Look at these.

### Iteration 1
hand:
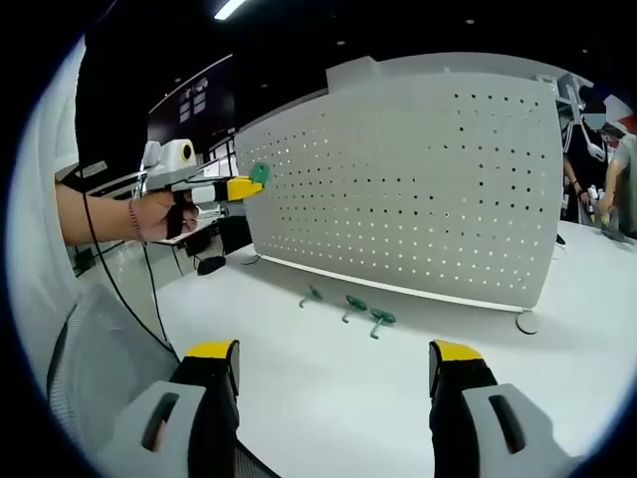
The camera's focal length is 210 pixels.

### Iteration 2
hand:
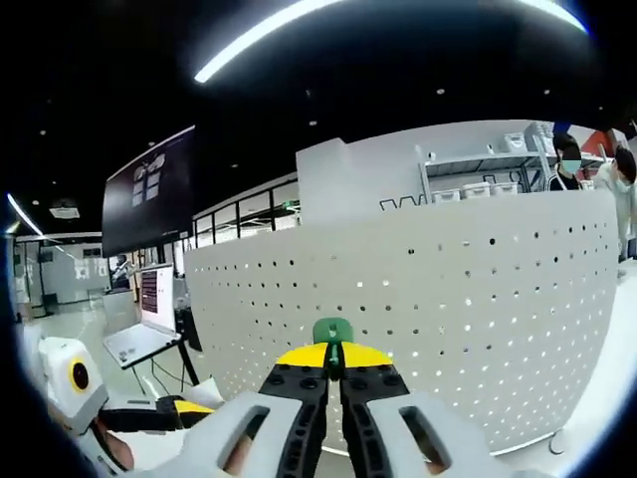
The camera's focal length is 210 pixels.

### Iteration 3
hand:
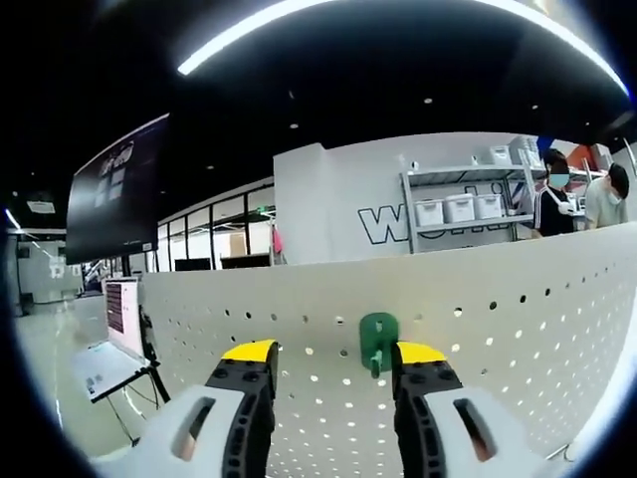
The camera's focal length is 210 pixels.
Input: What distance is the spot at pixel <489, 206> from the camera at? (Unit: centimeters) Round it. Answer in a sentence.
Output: It's about 164 cm away.
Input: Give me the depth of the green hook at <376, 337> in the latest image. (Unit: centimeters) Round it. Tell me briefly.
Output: About 12 cm.
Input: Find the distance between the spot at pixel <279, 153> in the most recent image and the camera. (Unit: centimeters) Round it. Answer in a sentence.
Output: I'd estimate 291 cm.
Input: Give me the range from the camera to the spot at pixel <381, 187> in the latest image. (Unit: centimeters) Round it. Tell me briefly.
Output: 252 cm.
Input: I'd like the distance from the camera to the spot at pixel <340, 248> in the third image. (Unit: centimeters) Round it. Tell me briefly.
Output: Somewhere near 265 cm.
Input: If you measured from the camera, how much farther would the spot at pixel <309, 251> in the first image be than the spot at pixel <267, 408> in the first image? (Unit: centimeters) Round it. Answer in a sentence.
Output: The gap is 30 cm.
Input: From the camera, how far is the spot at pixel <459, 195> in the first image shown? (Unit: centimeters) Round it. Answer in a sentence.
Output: I'd estimate 26 cm.
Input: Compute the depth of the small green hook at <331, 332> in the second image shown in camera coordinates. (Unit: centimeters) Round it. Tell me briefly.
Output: 12 cm from the camera.
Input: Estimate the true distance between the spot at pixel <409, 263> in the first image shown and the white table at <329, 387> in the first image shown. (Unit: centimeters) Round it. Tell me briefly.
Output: Approximately 24 cm.
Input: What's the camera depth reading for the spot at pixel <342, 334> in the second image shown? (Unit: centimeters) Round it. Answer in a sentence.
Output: Its depth is about 12 cm.
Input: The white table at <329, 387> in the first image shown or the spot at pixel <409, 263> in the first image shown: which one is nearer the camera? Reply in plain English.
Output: Looks like the white table at <329, 387> in the first image shown.
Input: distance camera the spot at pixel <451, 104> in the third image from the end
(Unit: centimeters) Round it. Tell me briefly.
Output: 21 cm.
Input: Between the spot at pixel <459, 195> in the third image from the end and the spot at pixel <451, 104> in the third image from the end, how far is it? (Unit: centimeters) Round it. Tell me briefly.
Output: Around 14 cm, point to point.
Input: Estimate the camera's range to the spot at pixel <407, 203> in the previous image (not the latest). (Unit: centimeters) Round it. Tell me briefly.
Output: Somewhere near 246 cm.
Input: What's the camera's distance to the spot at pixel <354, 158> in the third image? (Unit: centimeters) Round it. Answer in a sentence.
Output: I'd say 262 cm.
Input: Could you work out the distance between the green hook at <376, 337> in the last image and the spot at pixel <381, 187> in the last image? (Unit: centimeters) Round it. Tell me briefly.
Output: About 259 cm.
